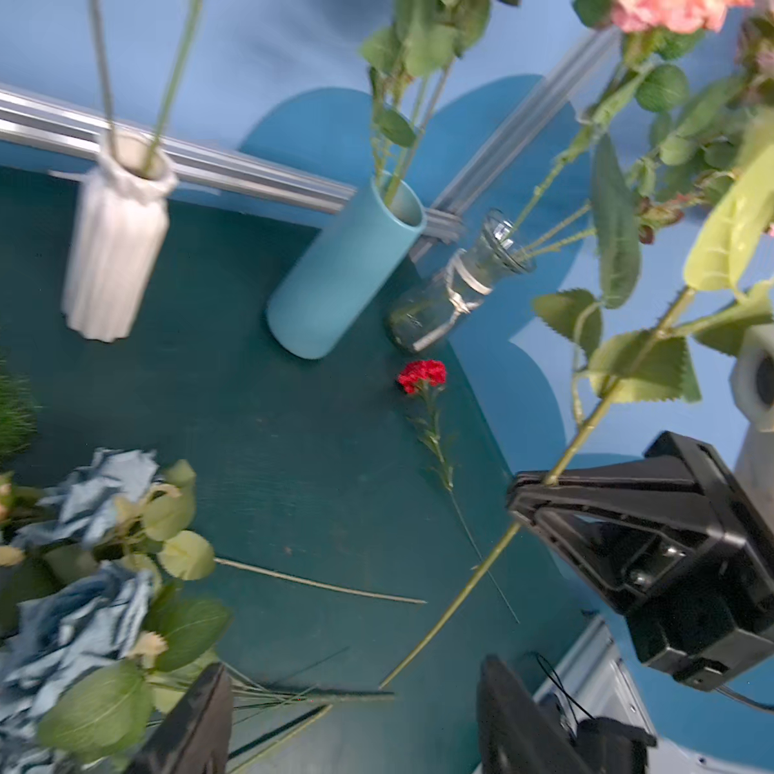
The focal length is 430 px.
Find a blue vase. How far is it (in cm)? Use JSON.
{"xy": [330, 286], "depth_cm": 47.0}
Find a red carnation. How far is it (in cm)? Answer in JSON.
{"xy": [429, 372], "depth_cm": 61.8}
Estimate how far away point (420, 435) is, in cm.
62.9
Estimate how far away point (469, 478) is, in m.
0.659
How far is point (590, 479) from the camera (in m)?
0.207
